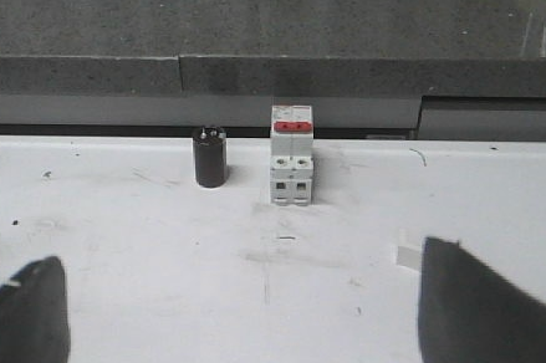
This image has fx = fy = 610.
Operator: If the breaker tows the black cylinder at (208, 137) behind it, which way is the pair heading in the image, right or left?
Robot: right
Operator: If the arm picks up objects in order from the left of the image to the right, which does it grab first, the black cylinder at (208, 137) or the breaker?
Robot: the black cylinder
